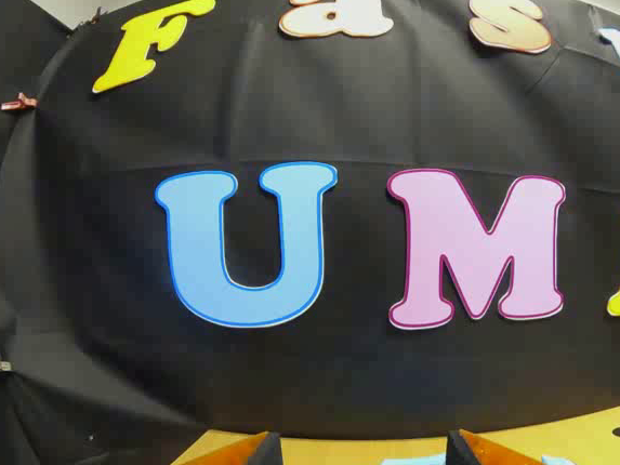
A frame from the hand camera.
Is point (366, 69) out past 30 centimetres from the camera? yes
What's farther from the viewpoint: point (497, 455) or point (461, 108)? point (461, 108)
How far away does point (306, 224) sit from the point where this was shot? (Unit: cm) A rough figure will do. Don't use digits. fifty-nine centimetres
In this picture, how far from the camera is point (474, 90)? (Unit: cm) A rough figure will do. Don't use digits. fifty-eight centimetres
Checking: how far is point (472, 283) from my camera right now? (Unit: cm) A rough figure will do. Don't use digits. fifty-five centimetres
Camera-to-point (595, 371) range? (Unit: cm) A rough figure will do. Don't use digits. fifty-two centimetres
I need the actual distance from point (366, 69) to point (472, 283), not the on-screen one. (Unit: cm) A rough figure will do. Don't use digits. fifty centimetres
